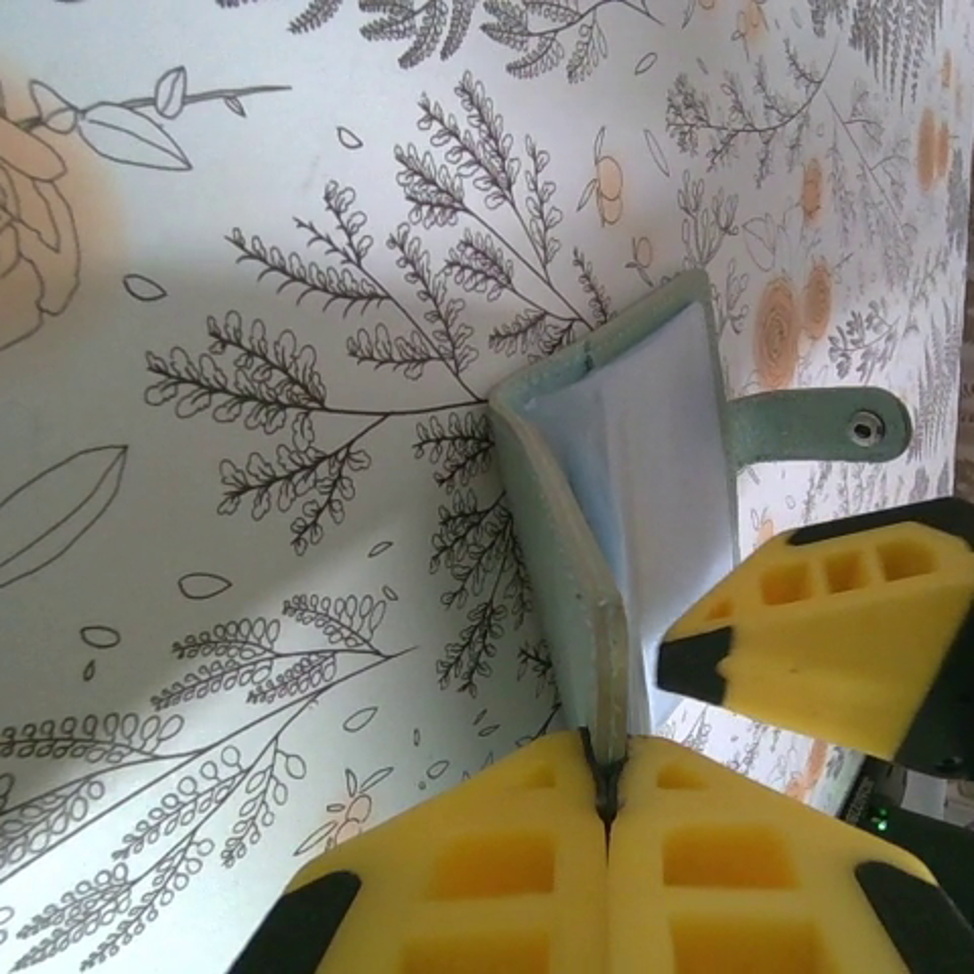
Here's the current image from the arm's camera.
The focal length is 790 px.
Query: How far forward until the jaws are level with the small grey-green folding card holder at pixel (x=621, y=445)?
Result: About 91 millimeters.
